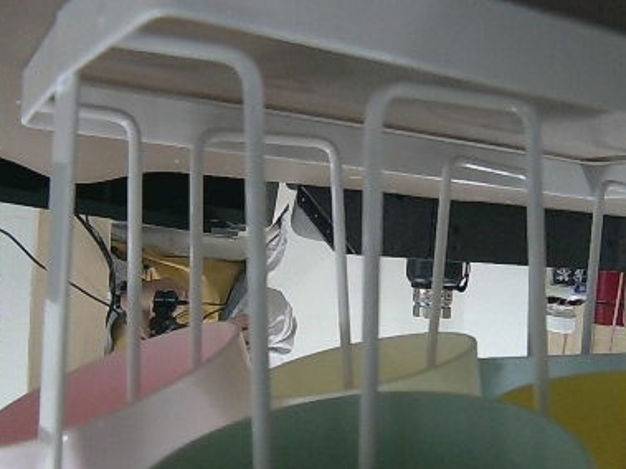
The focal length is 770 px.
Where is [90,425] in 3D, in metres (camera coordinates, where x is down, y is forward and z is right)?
(0.043, 0.175, -0.050)

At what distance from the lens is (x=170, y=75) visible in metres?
0.210

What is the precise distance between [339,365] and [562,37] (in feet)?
0.486

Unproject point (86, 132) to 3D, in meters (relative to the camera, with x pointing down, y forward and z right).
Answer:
(-0.029, 0.224, -0.064)

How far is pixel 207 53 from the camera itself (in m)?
0.132

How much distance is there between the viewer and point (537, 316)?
0.167 m

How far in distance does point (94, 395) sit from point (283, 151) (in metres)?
0.095

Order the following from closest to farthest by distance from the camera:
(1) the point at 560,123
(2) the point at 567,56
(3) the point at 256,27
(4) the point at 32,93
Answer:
(3) the point at 256,27 → (2) the point at 567,56 → (4) the point at 32,93 → (1) the point at 560,123

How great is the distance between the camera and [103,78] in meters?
0.221

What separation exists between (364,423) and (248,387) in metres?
0.069

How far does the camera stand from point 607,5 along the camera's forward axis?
0.129 meters

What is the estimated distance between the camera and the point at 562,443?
12.9 cm

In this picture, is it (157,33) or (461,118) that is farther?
(461,118)

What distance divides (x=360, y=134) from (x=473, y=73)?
0.141 m

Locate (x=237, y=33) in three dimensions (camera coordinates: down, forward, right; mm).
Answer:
(-40, 156, -15)

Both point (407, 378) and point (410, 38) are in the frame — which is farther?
point (407, 378)

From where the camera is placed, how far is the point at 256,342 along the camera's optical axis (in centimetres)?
13.4

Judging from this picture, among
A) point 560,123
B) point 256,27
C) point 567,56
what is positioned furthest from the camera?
point 560,123

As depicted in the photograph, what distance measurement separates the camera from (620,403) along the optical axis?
0.188 meters

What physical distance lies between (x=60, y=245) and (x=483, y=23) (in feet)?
0.302

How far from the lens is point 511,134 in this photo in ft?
0.868

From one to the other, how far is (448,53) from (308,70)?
0.238ft

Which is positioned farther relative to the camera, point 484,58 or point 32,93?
point 32,93
